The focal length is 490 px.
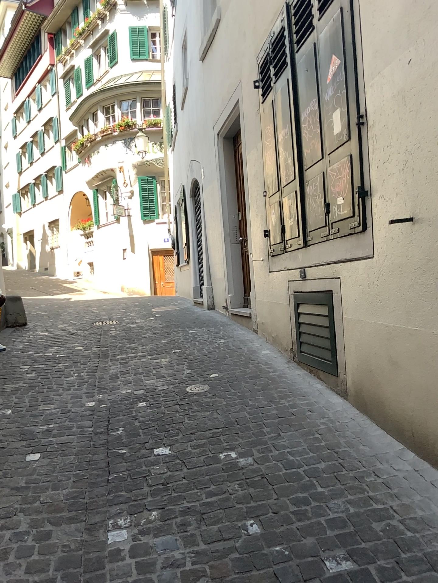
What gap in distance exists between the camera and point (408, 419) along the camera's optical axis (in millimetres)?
2654

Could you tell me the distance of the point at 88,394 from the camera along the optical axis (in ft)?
13.1

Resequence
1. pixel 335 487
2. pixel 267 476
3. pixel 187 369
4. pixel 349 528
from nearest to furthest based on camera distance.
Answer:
pixel 349 528
pixel 335 487
pixel 267 476
pixel 187 369

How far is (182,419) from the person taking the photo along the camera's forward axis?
334 centimetres

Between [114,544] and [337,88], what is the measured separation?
2.91 meters

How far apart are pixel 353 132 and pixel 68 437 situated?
264cm

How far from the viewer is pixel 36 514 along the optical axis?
2299 mm

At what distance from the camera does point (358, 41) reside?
2.86 m

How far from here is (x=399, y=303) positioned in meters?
2.63

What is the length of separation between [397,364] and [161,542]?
1544 millimetres

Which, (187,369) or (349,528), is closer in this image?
(349,528)

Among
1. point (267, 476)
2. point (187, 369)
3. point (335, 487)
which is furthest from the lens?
point (187, 369)

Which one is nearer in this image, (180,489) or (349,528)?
(349,528)

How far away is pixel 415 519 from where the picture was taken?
2080 millimetres

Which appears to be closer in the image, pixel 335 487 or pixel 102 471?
pixel 335 487

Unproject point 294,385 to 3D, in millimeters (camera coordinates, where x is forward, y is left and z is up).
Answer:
(3865, -591, -757)

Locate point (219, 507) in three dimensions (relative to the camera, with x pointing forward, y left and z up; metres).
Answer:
(2.27, 0.00, -1.02)

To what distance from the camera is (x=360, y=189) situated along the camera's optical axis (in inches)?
117

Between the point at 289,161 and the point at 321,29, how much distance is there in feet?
3.47

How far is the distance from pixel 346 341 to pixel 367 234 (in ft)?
2.64

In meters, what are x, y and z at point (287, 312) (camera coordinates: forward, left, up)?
(4.65, -0.65, -0.21)

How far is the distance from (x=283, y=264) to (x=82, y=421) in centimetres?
231

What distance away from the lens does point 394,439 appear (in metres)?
2.81
